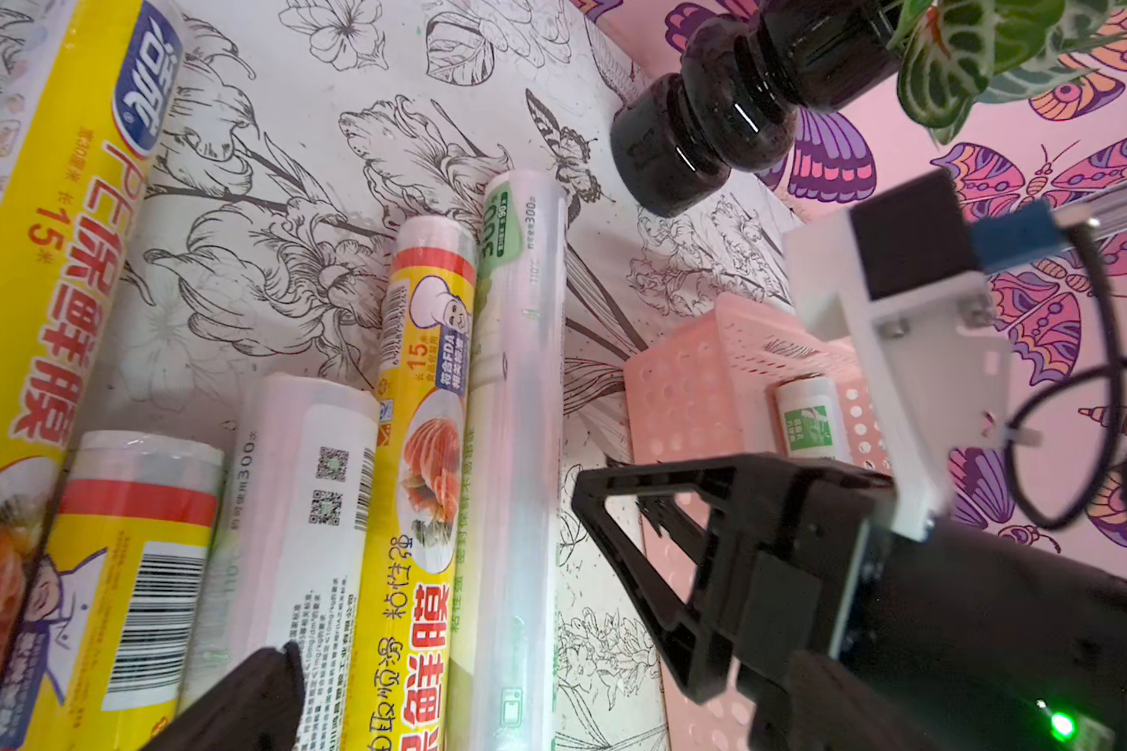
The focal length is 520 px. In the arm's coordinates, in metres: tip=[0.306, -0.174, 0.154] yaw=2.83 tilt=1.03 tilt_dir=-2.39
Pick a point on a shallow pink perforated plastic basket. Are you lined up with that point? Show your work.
Shallow pink perforated plastic basket: at (702, 380)
Spot straight below the gripper: (346, 647)
Offset right in the image ≈ 0.174 m
Offset up in the image ≈ 0.122 m
Image right, in the arm's axes = (cos(yaw), sin(yaw)) = (cos(2.83), sin(2.83)) = (-0.952, 0.307)
Image up, in the arm's axes = (-sin(yaw), cos(yaw)) = (-0.307, -0.952)
Move = offset right × image right + offset up × image up = 0.174 × (-0.952, 0.307) + 0.122 × (-0.307, -0.952) = (-0.203, -0.063) m
Goal = tip + move = (0.306, -0.174) + (-0.203, -0.063) = (0.103, -0.237) m
Distance to move = √((-0.203)² + (-0.063)²) = 0.213 m
Lined up (within 0.02 m)? 0.213 ≥ 0.02, so no
